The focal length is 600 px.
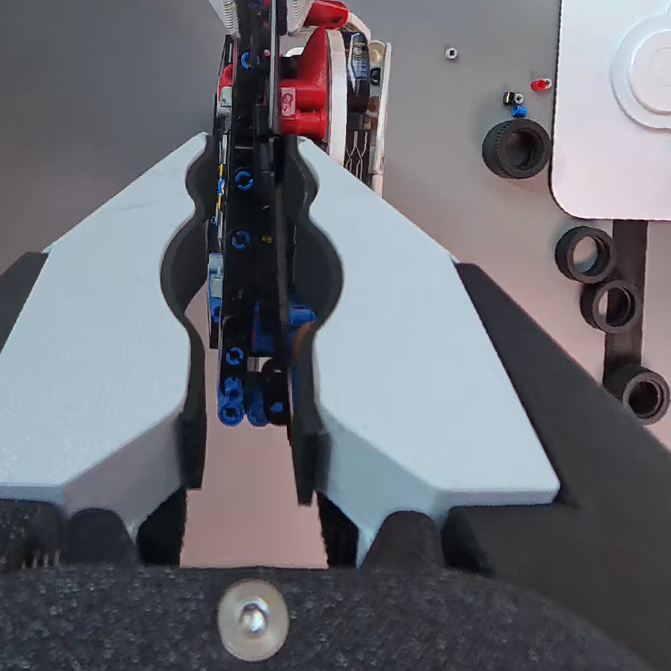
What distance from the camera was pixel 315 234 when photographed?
0.10 metres

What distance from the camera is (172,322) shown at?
0.08 metres

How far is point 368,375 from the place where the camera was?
80 mm

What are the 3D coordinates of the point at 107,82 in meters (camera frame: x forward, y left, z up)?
(0.364, 0.154, 0.170)

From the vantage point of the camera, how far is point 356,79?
0.513 feet

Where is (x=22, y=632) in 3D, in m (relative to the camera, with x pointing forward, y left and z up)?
(0.052, 0.026, -0.023)

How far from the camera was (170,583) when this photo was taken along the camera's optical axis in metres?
0.06

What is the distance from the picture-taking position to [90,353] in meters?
0.08

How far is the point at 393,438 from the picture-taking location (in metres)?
0.07

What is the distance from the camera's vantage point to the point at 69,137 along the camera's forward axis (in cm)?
36.7

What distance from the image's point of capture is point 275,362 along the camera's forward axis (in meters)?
0.15
